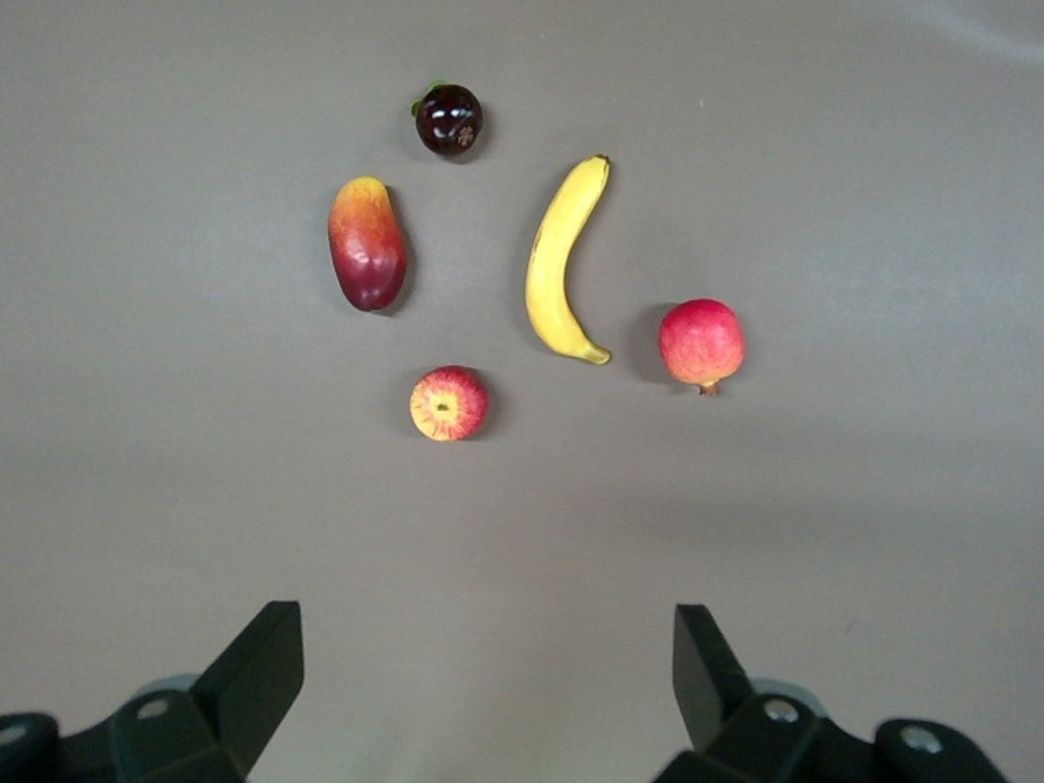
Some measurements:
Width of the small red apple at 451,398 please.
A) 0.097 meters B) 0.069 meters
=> B
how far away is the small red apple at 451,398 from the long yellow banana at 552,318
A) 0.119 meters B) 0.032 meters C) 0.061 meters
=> A
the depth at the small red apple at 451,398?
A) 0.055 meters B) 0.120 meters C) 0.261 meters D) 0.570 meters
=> D
